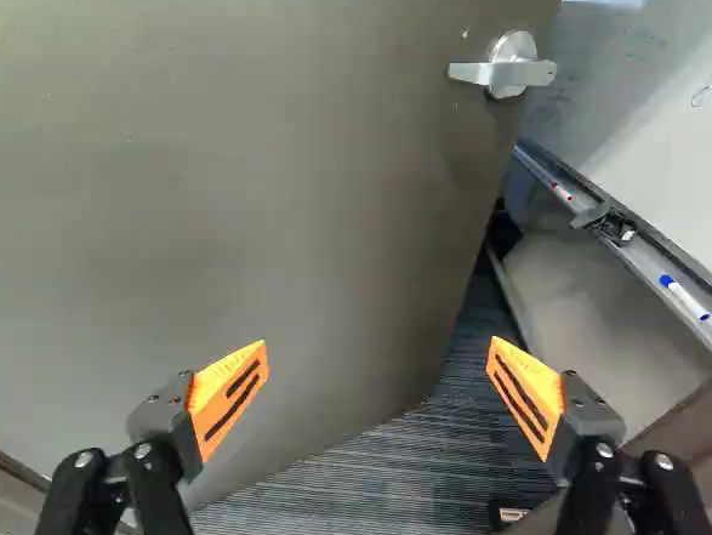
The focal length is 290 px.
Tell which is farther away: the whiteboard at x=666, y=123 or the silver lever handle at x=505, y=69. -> The whiteboard.
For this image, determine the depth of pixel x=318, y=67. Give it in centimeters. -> 33.9 cm.
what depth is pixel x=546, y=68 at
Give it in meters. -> 0.375 m.
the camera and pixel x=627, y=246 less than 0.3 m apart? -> Nope.
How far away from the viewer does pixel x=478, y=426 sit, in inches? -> 37.8 in.
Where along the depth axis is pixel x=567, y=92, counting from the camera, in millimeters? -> 1001 mm.
